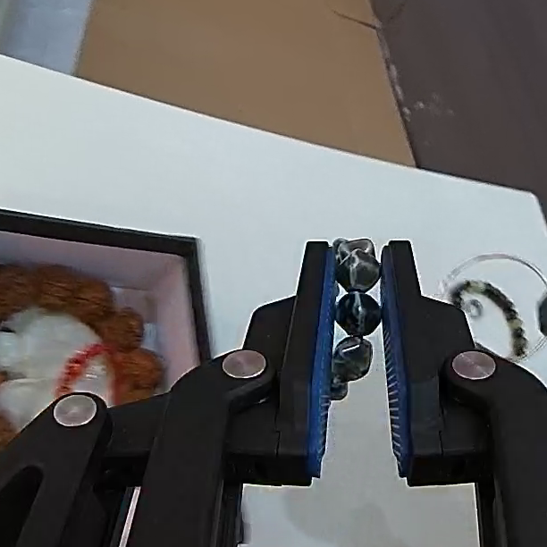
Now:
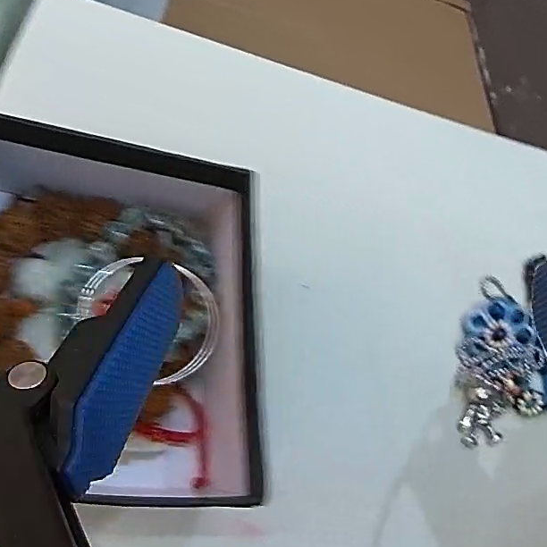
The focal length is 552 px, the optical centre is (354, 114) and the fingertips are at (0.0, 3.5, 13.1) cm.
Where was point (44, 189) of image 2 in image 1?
out of view
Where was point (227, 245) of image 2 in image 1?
[178, 307]
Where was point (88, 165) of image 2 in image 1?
[39, 242]
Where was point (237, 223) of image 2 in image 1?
[185, 284]
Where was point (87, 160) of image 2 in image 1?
[38, 237]
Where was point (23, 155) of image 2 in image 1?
out of view
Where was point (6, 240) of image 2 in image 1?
out of view
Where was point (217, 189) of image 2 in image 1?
[164, 255]
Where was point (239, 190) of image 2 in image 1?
[184, 255]
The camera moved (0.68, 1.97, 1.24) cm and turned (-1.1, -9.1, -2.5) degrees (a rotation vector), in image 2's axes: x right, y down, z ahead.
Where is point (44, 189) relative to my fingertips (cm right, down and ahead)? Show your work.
Match in image 1: out of view, so can't triangulate
Depth ≈ 17.4 cm
Right of the camera ≈ -11.1 cm
Down from the camera ≈ 2.7 cm
Offset = (right, down, depth) - fingertips = (-11.1, 2.7, 17.4) - (0.0, 3.5, 13.1) = (-11.1, -0.8, 4.3) cm
If I closed now, would that point be between the fingertips? no
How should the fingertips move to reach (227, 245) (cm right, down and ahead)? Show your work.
Match in image 1: (178, 307)
Lens distortion: too large to triangulate
Depth ≈ 18.8 cm
Right of the camera ≈ -4.5 cm
Down from the camera ≈ 4.6 cm
Offset = (right, down, depth) - fingertips = (-4.5, 4.6, 18.8) - (0.0, 3.5, 13.1) = (-4.5, 1.1, 5.7) cm
If I closed now, would that point be between the fingertips? no
